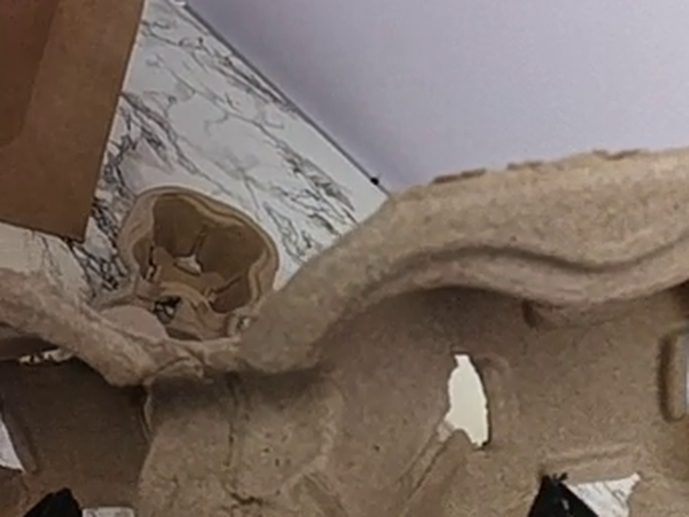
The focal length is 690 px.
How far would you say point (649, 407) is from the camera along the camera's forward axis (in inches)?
4.93

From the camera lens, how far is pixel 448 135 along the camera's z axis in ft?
2.277

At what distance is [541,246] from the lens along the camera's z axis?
7.6 cm

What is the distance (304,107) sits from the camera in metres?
0.784

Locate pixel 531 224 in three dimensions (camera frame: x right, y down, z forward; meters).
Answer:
(0.021, -0.004, 0.075)

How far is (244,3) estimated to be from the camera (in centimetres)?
79.1

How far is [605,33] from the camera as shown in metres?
0.578

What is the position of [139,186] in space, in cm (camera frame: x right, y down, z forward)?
(-15.9, -5.5, 52.1)

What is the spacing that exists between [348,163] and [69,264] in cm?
35.6

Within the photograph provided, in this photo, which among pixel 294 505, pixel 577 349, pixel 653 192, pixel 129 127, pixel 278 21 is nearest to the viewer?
pixel 653 192

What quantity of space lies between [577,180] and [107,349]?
0.065 m

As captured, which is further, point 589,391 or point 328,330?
point 589,391

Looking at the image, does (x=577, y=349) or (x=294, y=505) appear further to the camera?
(x=577, y=349)

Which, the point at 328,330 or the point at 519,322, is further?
the point at 519,322

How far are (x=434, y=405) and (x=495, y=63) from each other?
0.591m

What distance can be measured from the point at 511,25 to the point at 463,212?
23.98 inches

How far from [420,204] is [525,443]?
0.069m

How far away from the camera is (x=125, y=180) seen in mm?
517

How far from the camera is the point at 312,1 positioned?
74.1 centimetres

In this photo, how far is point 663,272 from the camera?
7.7 cm

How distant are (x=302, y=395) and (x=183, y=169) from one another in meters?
0.494

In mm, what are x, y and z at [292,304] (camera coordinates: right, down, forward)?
(-6, 6, 83)

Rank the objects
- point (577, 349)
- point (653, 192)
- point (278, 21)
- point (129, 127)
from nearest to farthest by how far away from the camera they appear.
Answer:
1. point (653, 192)
2. point (577, 349)
3. point (129, 127)
4. point (278, 21)
